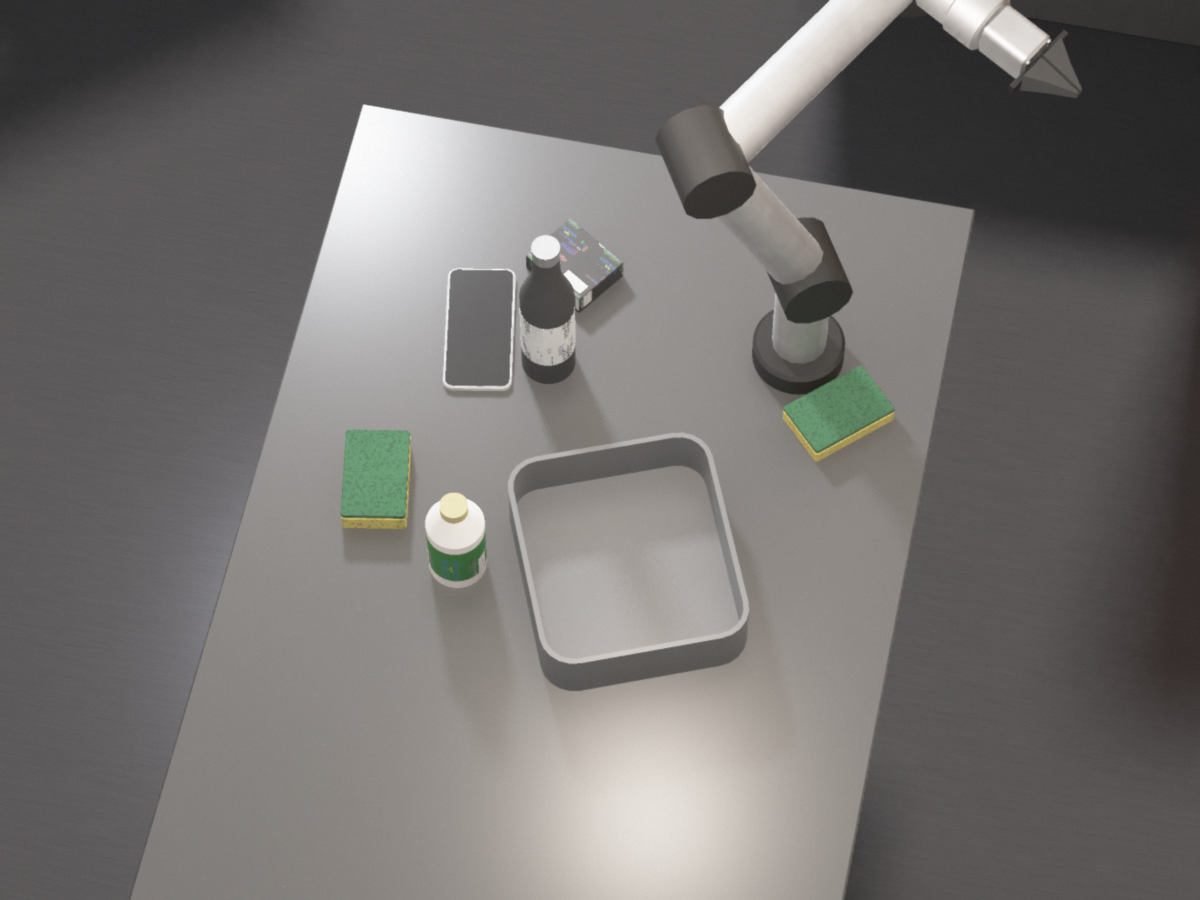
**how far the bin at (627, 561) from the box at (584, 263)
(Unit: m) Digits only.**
0.37

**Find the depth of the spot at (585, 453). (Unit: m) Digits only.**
3.98

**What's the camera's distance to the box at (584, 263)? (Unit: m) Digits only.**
4.14

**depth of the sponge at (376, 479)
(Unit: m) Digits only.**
4.00

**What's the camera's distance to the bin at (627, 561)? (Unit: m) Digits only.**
3.98

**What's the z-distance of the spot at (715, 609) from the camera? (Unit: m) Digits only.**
3.95

